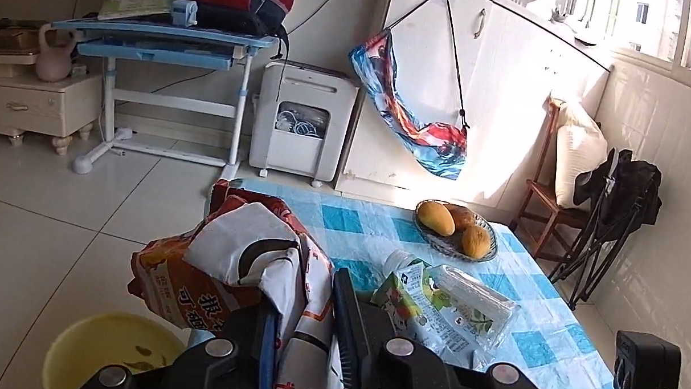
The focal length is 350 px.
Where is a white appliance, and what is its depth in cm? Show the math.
Pixel: (305, 105)
Opposite edges: (292, 172), (314, 66)
Apparent size = √((314 - 292)² + (172 - 66)²) = 108 px
Actual size ≈ 43.3 cm
Distance = focal length · actual size / apparent size = 350 · 43.3 / 108 = 140.3 cm
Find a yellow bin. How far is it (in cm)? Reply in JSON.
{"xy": [134, 342], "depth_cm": 47.5}
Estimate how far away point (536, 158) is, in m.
1.378
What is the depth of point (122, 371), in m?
0.063
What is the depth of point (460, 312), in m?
0.296
